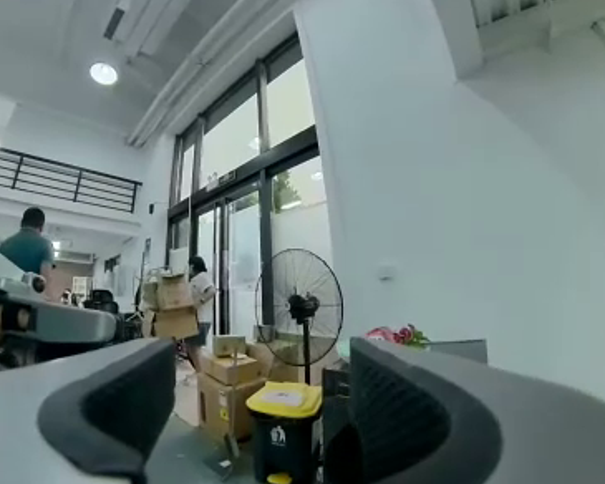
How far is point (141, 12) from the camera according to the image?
2343 mm

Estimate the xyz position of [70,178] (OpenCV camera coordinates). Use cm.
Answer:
(-422.9, -112.7, 330.7)

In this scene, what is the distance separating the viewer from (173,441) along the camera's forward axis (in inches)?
54.43

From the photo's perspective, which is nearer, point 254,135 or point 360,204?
point 360,204

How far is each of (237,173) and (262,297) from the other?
63.42 inches

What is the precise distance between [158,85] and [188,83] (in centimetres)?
89.3

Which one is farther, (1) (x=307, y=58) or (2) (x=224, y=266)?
(2) (x=224, y=266)

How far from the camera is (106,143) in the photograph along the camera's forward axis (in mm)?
3929

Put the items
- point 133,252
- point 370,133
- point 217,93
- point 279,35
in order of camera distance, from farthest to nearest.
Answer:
point 133,252
point 217,93
point 279,35
point 370,133

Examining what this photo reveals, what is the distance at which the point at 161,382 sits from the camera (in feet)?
0.233

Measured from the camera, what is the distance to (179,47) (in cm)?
320.1

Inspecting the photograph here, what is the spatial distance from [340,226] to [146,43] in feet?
14.274

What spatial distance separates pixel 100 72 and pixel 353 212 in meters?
4.868

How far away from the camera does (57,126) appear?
3.104 meters

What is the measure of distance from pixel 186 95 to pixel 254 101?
5.276 feet

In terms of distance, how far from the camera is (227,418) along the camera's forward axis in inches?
57.49

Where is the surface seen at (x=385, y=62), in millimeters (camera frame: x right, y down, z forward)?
(725, -1428, 1738)

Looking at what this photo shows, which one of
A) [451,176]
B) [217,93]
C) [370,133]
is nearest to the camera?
[451,176]

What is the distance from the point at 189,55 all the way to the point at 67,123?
2.997 meters

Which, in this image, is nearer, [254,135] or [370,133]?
[370,133]

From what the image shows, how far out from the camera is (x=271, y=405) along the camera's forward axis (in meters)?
1.187

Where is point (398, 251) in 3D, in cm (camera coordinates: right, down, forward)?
(62.2, 6.3, 161.3)

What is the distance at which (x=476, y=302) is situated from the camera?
130.7cm
